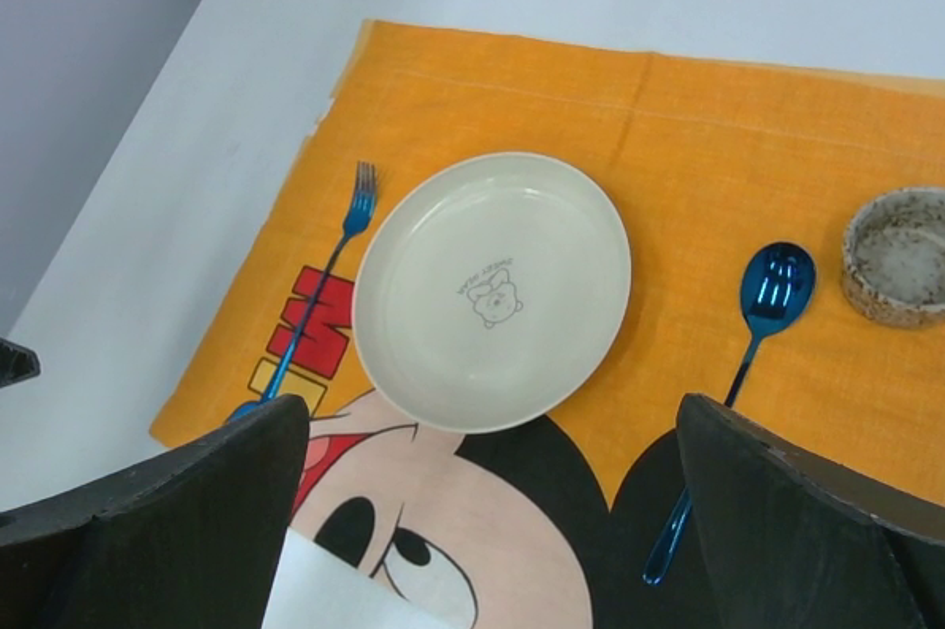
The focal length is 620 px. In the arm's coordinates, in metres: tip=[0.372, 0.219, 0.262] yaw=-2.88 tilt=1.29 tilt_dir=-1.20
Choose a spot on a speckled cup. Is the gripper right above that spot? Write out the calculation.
Speckled cup: at (922, 254)
Where the gripper would land: (634, 515)
Gap right in the picture ~ 0.174 m
Gap up in the picture ~ 0.136 m
Picture right, in the arm's axes = (cos(yaw), sin(yaw)) = (cos(-2.88), sin(-2.88)) = (-0.966, -0.259)
Picture up, in the arm's axes = (-sin(yaw), cos(yaw)) = (0.259, -0.966)
Move = gap right * picture right + gap up * picture up = 0.174 * (-0.966, -0.259) + 0.136 * (0.259, -0.966) = (-0.133, -0.176) m
Target = tip + move = (0.372, 0.219) + (-0.133, -0.176) = (0.239, 0.043) m
Length of the move = sqrt((-0.133)**2 + (-0.176)**2) = 0.221 m
Lined up (within 0.02 m)? 0.221 >= 0.02, so no
